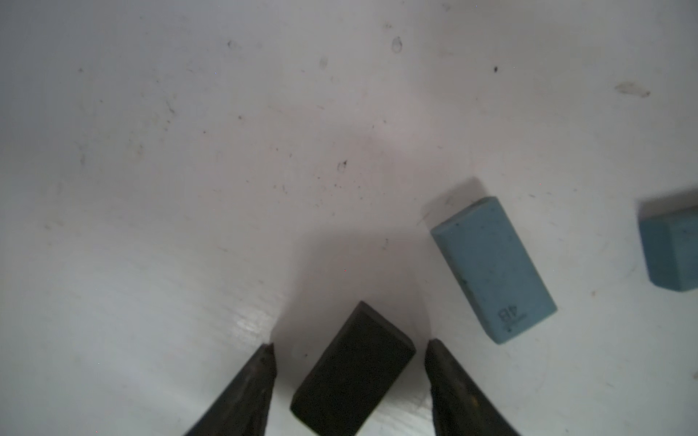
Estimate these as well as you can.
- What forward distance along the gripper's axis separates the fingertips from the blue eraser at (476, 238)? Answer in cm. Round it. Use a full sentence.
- In the gripper's forward direction, the gap from the tips to the blue eraser at (476, 238) measures 1 cm.
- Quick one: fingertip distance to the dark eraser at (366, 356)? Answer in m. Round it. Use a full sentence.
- Measured at the fingertips, my distance to the dark eraser at (366, 356) is 0.01 m.
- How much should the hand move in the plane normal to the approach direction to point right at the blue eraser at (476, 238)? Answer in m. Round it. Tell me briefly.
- Go 0.05 m to the right and 0.04 m up.
